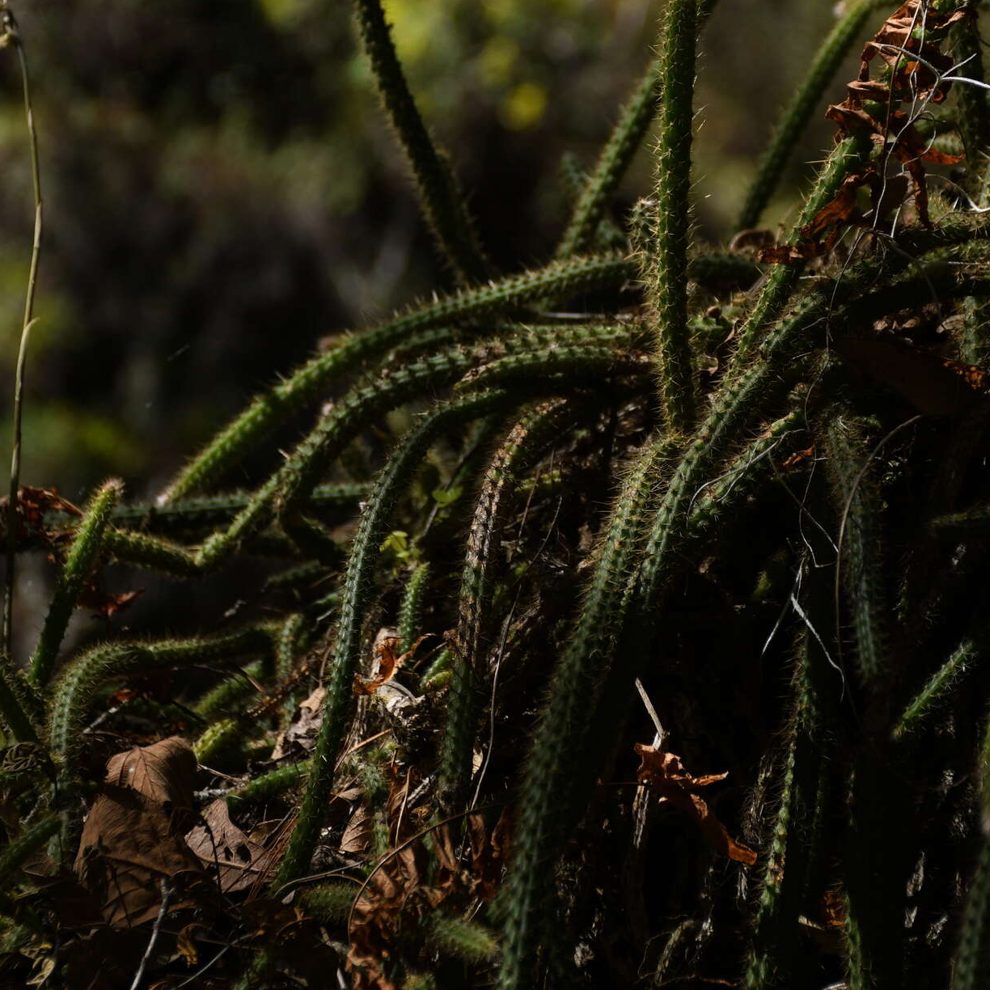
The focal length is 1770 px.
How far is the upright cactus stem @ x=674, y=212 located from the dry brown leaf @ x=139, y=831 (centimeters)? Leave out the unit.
34.1
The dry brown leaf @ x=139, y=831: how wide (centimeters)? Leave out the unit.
5.0
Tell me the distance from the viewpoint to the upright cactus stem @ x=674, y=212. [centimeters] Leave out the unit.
76.0
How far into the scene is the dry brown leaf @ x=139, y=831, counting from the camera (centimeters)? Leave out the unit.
72.9
